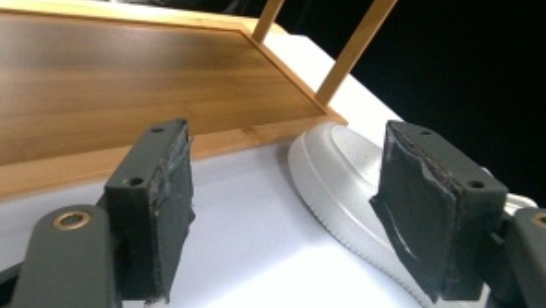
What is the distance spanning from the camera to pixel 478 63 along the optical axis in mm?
1167

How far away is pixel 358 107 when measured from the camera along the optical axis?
0.58 m

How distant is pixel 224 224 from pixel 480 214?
0.773 ft

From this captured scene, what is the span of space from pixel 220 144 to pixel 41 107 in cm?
14.1

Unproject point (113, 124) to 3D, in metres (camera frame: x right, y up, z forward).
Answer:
(-0.126, 0.023, 0.313)

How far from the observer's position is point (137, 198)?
0.247ft

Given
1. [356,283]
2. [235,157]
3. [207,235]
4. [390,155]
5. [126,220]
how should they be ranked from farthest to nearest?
1. [235,157]
2. [356,283]
3. [207,235]
4. [390,155]
5. [126,220]

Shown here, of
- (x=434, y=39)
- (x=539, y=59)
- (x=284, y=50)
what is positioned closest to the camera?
(x=284, y=50)

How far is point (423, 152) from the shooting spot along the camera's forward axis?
9.1cm

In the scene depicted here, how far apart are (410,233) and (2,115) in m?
0.28

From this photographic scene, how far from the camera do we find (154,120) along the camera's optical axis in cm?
33.9

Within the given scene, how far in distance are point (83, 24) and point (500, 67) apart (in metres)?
1.12

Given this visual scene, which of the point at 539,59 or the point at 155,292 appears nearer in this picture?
the point at 155,292

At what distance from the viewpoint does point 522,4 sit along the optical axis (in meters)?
1.08

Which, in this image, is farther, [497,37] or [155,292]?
[497,37]

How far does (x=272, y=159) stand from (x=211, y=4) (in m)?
1.68

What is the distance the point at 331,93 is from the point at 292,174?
0.16 meters

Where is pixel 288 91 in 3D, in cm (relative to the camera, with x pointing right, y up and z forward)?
(1.9, 7.8, 49.9)

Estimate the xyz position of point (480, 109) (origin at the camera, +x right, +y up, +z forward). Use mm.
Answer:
(607, 129, 1186)

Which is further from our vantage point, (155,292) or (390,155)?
(390,155)

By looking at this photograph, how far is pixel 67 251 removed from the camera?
0.06 metres

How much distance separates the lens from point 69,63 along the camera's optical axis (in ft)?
1.12

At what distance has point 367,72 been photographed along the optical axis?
4.509 ft
